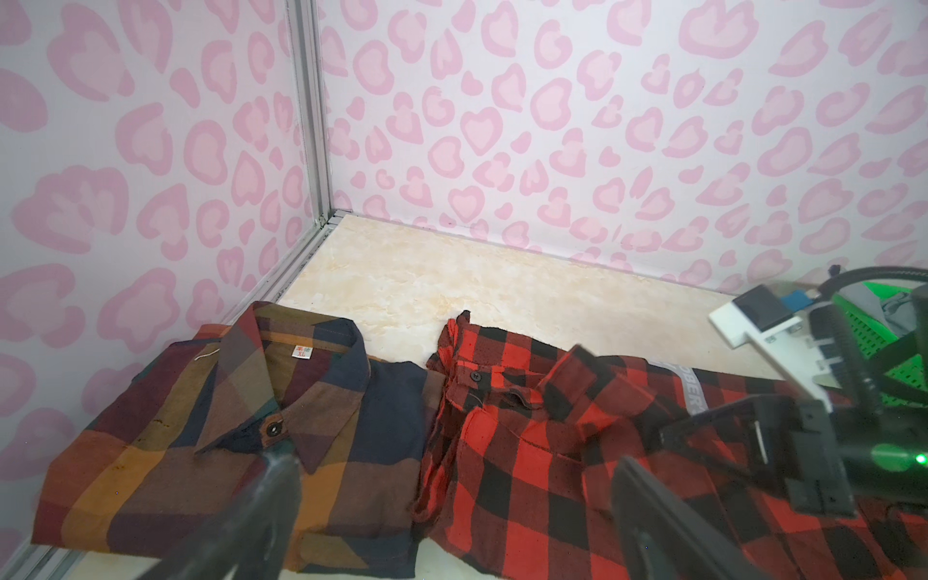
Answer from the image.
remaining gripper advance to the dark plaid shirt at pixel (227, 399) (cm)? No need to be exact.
Still 17cm.

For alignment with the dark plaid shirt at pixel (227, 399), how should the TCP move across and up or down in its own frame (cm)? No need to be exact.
Shift 20cm left and 13cm down.

